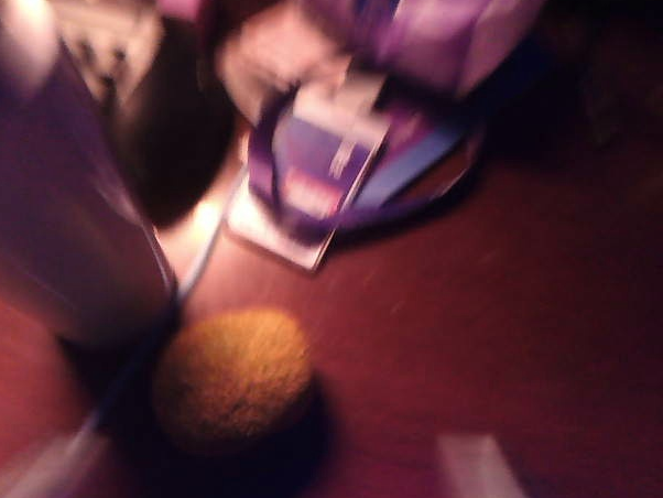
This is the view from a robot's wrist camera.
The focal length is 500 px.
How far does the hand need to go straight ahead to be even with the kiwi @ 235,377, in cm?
8.7 cm.

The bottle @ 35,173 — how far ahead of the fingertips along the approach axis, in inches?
2.4 in.

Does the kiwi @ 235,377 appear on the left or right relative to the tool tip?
Left.

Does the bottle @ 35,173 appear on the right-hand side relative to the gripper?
No.

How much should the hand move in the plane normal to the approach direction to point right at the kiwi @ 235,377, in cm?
Left 2.6 cm / down 6.9 cm.

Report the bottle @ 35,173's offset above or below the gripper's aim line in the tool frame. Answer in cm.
Up 3.0 cm.

